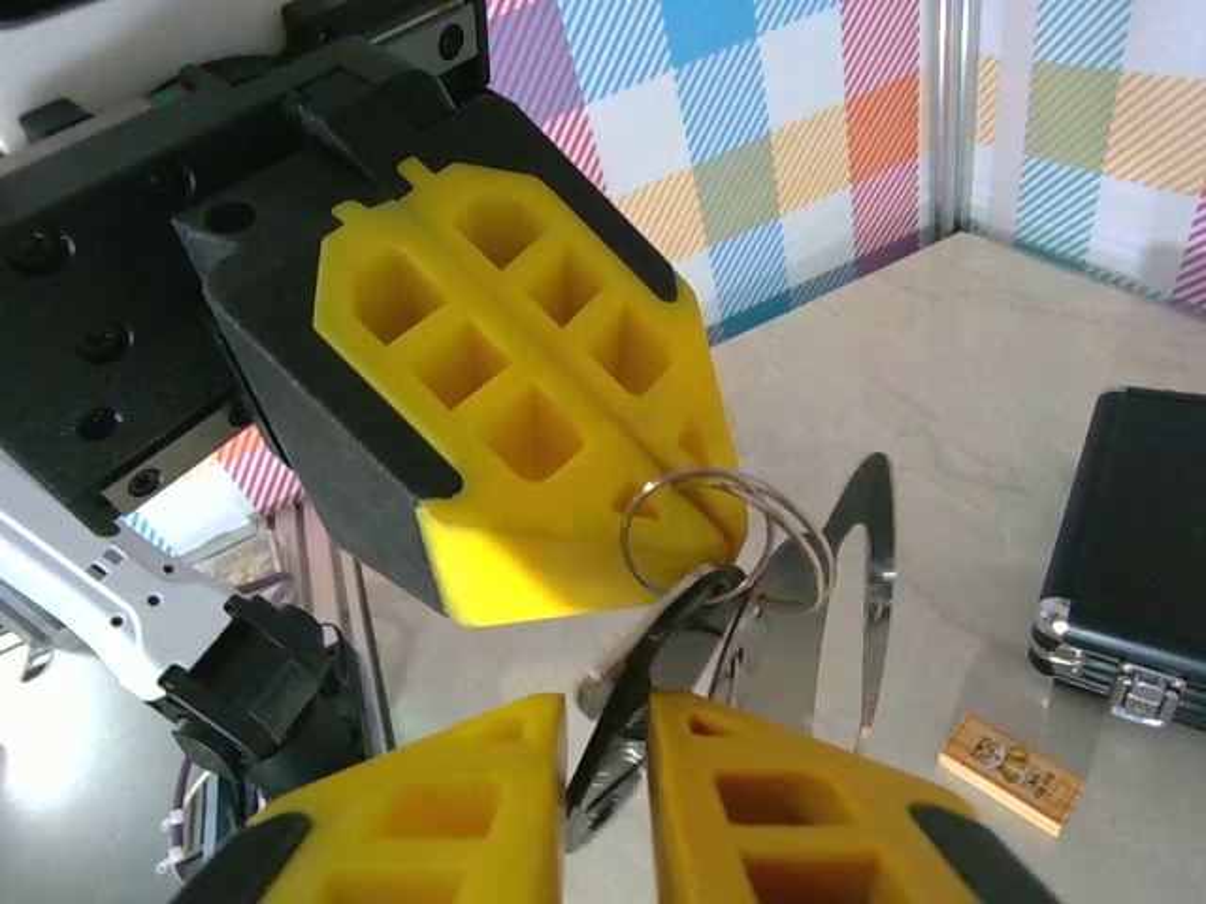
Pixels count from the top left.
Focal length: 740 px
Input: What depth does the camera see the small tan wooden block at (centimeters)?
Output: 36.9 cm
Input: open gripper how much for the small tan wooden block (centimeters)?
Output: 3.1 cm
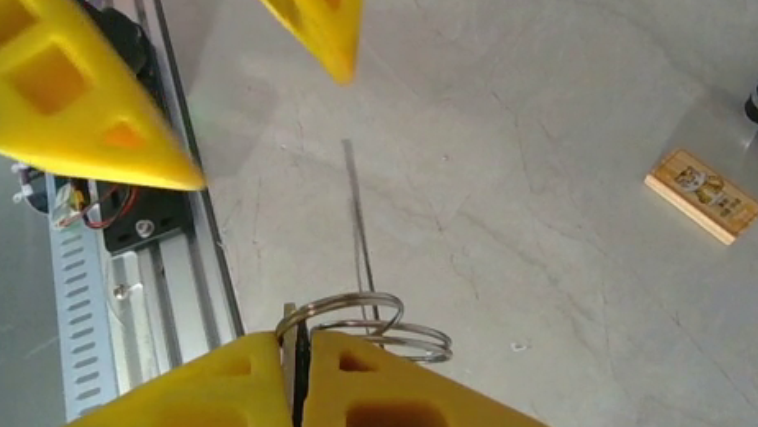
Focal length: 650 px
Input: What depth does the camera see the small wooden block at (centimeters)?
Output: 39.7 cm
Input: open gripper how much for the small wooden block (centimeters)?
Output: 3.2 cm
